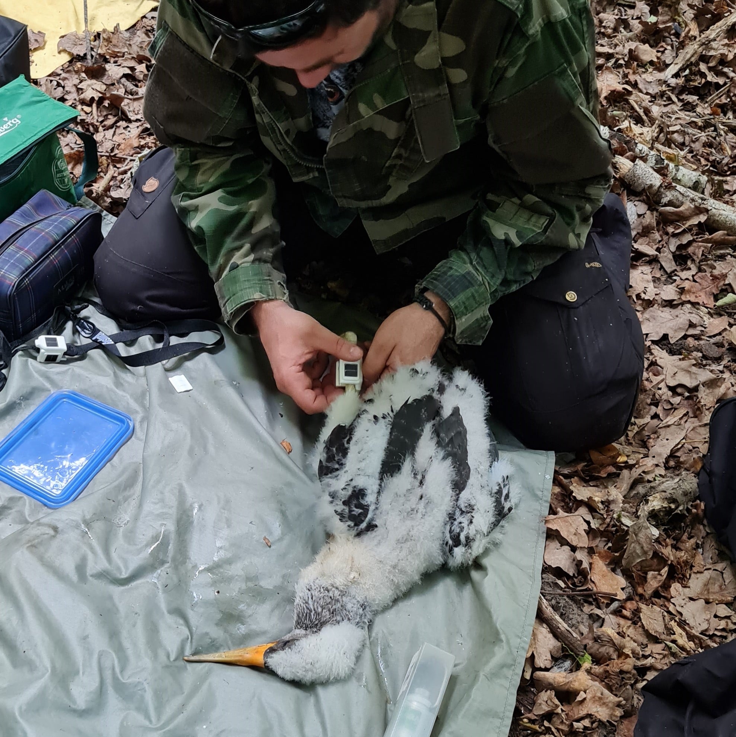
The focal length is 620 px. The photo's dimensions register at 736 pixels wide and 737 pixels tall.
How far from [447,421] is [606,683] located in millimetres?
947

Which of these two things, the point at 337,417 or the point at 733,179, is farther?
the point at 733,179

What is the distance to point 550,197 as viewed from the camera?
6.92 ft

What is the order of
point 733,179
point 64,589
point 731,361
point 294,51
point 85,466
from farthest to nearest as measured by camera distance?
point 733,179 > point 731,361 > point 85,466 > point 64,589 > point 294,51

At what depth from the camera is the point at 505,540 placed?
2.10 m

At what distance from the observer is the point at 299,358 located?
2172 mm

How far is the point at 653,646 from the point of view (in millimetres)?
2031

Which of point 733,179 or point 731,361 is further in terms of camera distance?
point 733,179

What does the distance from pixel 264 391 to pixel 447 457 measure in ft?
2.78

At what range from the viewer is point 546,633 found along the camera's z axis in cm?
203

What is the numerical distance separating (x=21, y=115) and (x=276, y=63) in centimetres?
182

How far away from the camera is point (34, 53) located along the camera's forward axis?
3.88m

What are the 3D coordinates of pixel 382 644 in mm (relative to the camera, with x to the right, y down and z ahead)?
(44, 847, 1920)

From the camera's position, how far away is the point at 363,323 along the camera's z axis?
2.79 m

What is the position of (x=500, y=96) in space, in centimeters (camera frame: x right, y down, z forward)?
(39, -81, 186)

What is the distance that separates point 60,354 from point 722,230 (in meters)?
3.24

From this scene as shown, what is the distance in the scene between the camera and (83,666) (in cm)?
175

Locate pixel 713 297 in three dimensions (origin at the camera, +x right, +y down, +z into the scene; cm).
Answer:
(167, -34, 303)

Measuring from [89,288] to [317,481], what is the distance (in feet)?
4.53

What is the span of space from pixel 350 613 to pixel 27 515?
44.3 inches

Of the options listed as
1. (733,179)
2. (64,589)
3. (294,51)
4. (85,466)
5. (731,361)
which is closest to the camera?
(294,51)

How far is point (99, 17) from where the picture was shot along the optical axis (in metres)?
4.11

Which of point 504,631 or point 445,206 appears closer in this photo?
point 504,631
